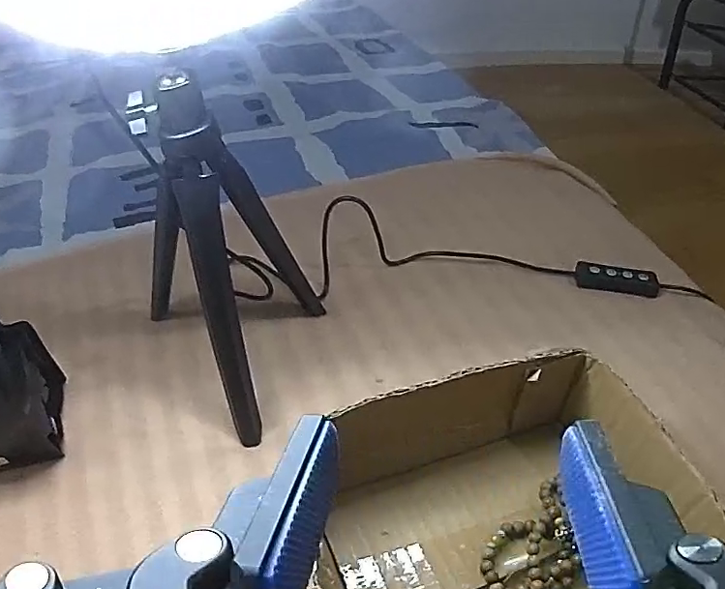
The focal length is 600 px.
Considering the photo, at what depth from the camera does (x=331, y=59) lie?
2.829 feet

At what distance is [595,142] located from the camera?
1.381 m

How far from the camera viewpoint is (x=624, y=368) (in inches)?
14.88

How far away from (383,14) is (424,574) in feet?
5.186

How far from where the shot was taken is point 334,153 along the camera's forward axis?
2.031ft

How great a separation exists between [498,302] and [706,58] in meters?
2.173

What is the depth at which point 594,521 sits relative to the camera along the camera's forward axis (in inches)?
3.45

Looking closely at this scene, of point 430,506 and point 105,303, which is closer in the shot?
point 430,506

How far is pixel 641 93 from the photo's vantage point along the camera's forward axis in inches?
65.35

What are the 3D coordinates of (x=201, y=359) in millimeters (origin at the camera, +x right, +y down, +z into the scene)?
(-108, 43, 389)

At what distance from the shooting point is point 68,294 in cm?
43.1

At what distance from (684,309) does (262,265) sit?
0.336 m

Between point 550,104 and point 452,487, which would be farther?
point 550,104

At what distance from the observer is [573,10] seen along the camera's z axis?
170.6cm

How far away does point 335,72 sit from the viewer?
825 mm

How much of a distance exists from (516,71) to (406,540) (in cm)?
173.6

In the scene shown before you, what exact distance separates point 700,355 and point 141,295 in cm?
41.9

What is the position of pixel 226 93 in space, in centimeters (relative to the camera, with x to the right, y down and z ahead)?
(-18.9, -26.7, 75.6)

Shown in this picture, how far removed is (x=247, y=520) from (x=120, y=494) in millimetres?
261

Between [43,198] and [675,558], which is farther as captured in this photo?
[43,198]

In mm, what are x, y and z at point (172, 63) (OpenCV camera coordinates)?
(-95, -111, 266)

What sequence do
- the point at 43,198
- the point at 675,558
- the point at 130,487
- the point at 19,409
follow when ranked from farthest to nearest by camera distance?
the point at 43,198 → the point at 130,487 → the point at 19,409 → the point at 675,558

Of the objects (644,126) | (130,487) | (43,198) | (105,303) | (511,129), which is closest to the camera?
(130,487)
